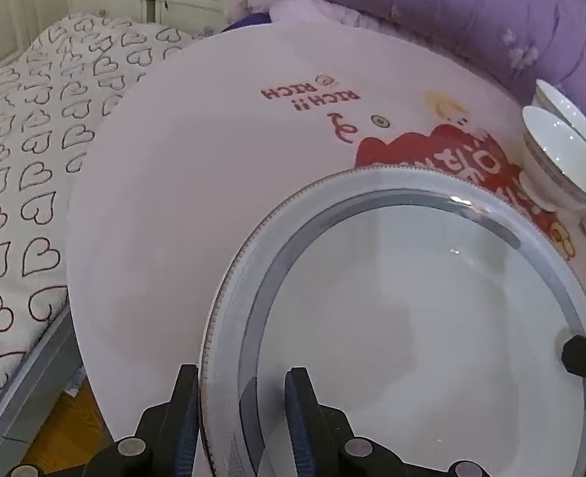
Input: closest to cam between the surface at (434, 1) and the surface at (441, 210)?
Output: The surface at (441, 210) is closest.
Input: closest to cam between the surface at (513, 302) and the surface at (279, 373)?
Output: The surface at (279, 373) is closest.
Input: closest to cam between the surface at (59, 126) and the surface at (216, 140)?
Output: The surface at (216, 140) is closest.
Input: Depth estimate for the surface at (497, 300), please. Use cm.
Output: It's 18.0 centimeters away.
